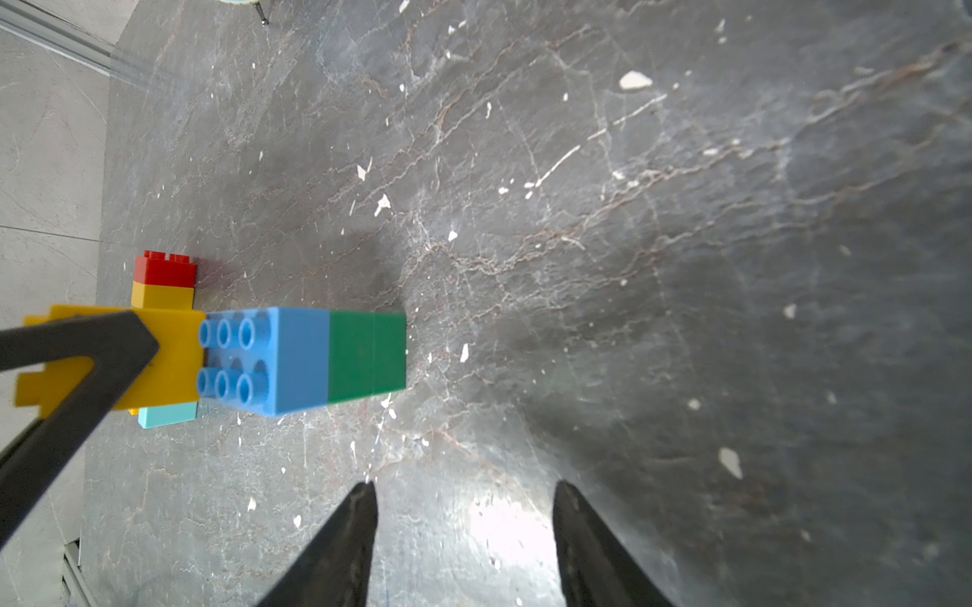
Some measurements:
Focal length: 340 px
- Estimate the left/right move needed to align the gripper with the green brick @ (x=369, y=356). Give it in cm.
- 4.1 centimeters left, more or less.
